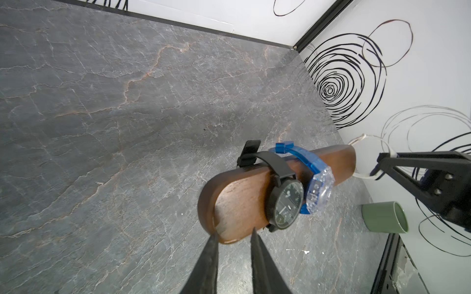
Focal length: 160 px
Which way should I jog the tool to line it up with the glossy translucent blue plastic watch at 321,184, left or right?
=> Hmm, right.
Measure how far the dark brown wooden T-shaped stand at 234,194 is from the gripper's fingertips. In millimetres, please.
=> 29 millimetres in a straight line.
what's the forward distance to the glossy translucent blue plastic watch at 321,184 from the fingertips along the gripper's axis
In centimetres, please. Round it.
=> It's 6 centimetres.
